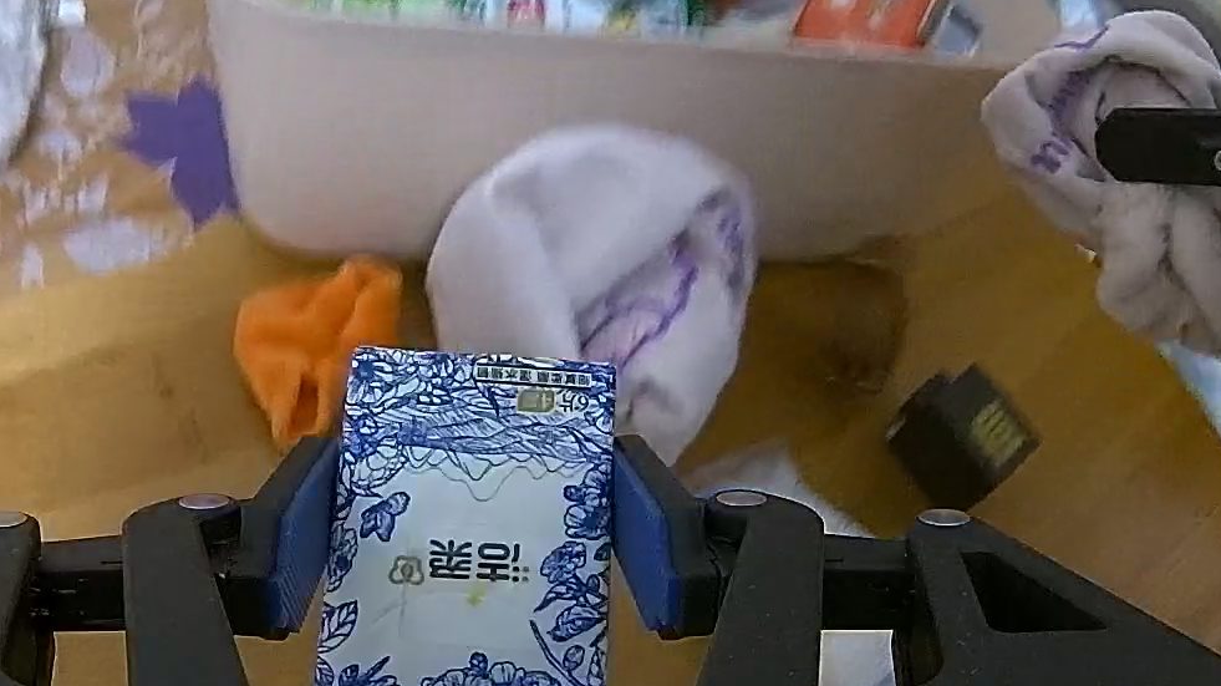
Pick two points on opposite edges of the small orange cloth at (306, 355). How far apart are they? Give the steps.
Actual size ≈ 5.0 cm
Opposite edges: (245, 380), (397, 320)
Size in the image = √((397 − 245)² + (380 − 320)²) = 163 px
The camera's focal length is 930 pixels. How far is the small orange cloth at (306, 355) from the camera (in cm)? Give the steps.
Depth = focal length × actual size ÷ size in the image = 930 × 5.0 ÷ 163 = 28.5 cm
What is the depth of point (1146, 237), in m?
0.205
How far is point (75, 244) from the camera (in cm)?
30.7
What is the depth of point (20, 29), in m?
0.319
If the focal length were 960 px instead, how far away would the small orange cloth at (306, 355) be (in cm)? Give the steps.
Depth = focal length × actual size ÷ size in the image = 960 × 5.0 ÷ 163 = 29.4 cm
